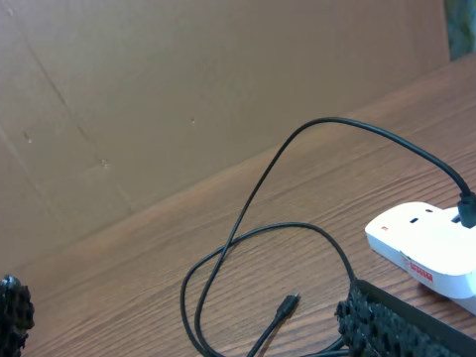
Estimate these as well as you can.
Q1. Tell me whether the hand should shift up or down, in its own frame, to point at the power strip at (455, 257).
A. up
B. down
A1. B. down

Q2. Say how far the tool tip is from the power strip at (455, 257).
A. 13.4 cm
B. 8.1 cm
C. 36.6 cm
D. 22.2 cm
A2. D. 22.2 cm

